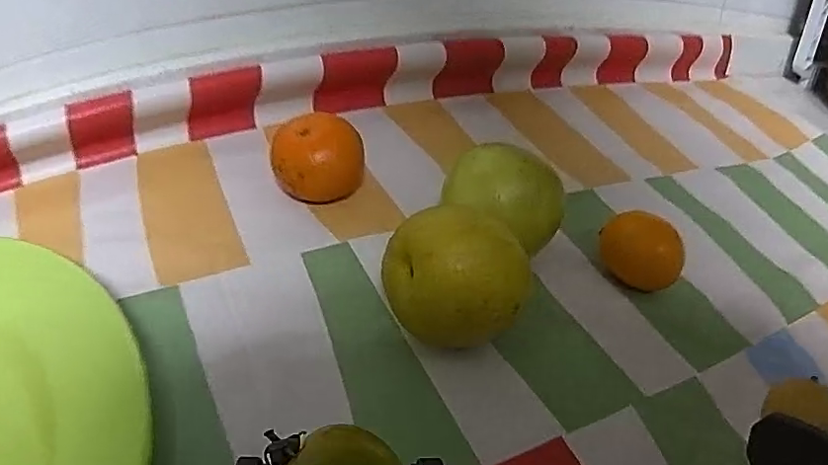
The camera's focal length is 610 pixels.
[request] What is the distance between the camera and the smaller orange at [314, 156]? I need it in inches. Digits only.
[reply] 10.0
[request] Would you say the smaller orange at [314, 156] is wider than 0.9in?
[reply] yes
